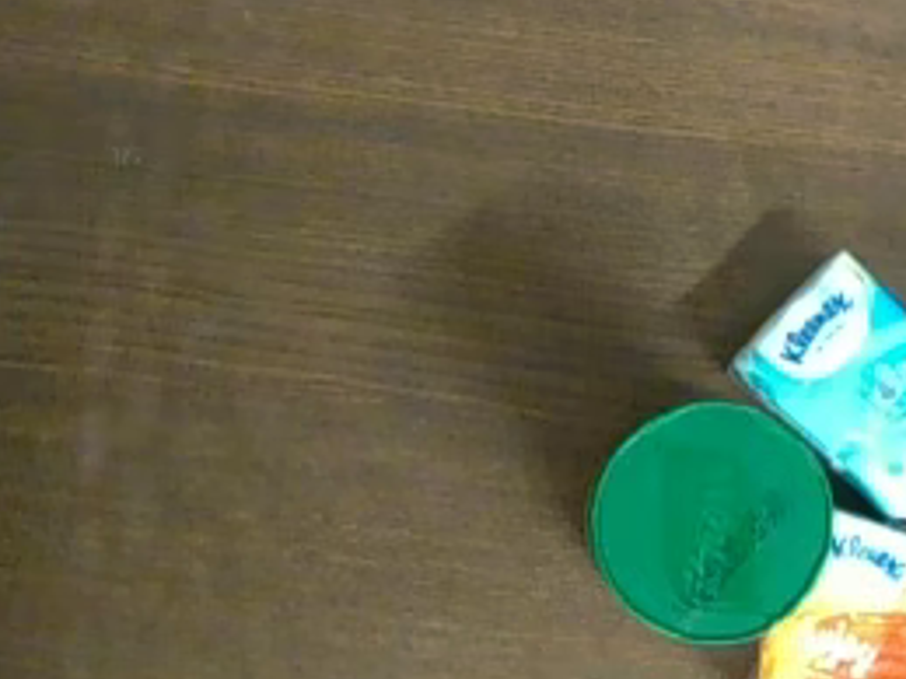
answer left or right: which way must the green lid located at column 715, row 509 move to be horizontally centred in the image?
left
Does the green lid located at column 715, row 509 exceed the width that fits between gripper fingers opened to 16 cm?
no
